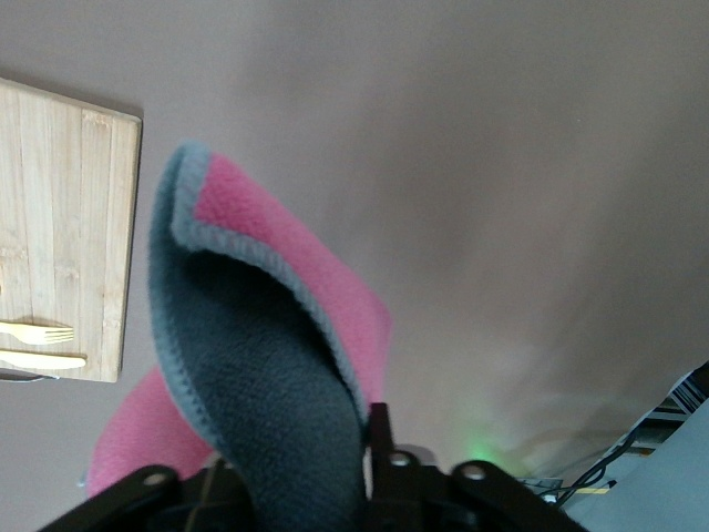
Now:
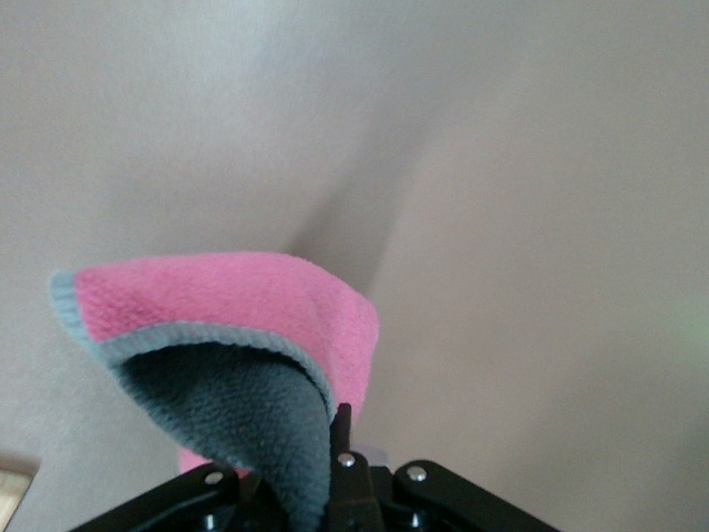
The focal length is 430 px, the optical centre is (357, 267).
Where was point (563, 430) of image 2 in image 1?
[615, 39]
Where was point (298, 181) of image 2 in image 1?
out of view
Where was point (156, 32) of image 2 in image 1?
out of view
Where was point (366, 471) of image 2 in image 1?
on the gripper
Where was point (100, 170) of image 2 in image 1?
out of view
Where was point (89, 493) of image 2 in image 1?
[186, 132]
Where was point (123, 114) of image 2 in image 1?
out of view
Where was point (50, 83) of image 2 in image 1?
out of view
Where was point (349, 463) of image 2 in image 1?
on the gripper
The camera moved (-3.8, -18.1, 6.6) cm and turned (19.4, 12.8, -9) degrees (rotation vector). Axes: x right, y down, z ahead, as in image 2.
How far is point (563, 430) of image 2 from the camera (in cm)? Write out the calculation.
Match in image 1: (615, 39)
Lens distortion: small
With the camera's turn undone = (615, 39) rotated by (-19.4, -12.8, 9) degrees = (497, 242)
Disparity in y = 242 − 430 = -188 px
Pixels from centre = 242 − 267 = -25 px
Depth = (focal length × move down − pixels from centre × move ahead) / disparity = (430 × (-18.1) − (-25) × 6.6) / (-188) = (-7783 − (-165)) / (-188) = -7618 / (-188) = 40.5 cm
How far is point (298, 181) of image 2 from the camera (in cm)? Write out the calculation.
Match in image 1: out of view, so can't triangulate
Estimated depth ≈ 26.9 cm
